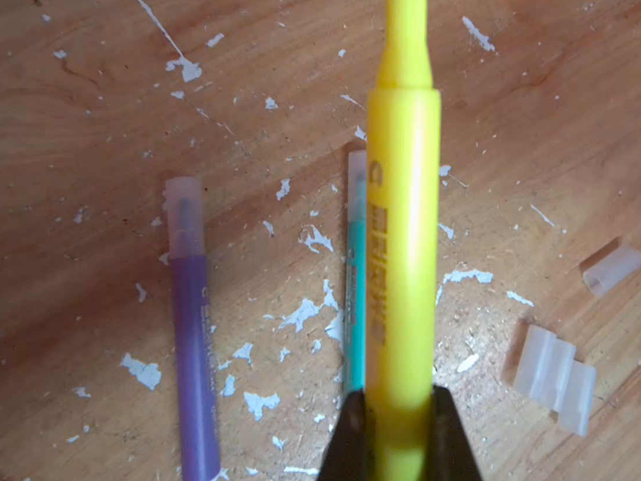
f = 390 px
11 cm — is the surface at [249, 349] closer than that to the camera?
No
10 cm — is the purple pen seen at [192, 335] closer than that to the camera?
No
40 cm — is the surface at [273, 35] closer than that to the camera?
Yes
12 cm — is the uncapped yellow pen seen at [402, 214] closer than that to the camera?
Yes
